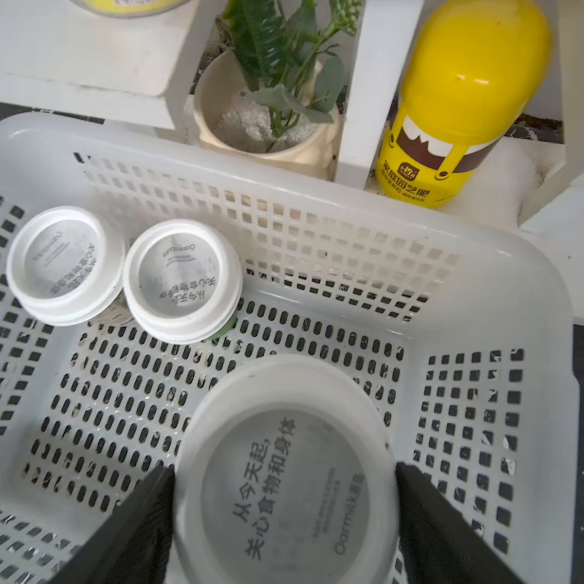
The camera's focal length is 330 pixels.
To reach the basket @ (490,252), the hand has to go right.
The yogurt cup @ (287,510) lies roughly 1.2 centimetres from the fingertips.
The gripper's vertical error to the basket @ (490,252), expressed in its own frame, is 2.9 centimetres up.
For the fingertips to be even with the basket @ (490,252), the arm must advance 10.5 centimetres.
